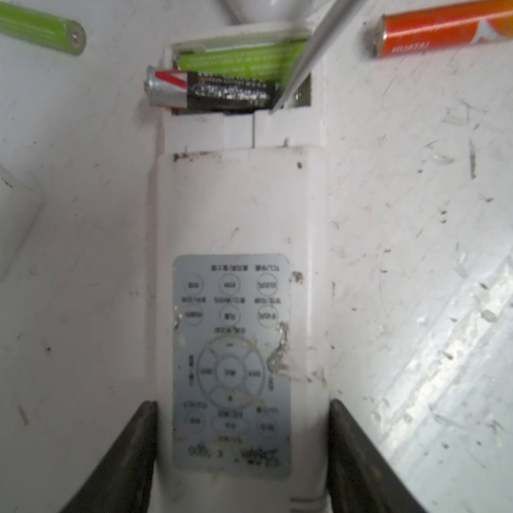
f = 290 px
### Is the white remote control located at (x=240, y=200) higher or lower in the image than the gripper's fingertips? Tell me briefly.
In the image, the white remote control located at (x=240, y=200) appears higher than the gripper's fingertips.

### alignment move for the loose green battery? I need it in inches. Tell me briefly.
Move 3.1 inches to the left and 4.3 inches up.

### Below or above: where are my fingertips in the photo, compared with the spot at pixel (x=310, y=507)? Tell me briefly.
In the photo, the fingertips are above the spot at pixel (x=310, y=507).

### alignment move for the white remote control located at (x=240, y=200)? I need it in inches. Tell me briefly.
Move 0.0 inches to the right and 2.4 inches up.

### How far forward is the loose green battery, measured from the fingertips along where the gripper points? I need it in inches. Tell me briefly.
Something like 3.0 inches.

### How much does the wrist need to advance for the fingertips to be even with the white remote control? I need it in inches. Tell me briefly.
Approx. 0.8 inches.

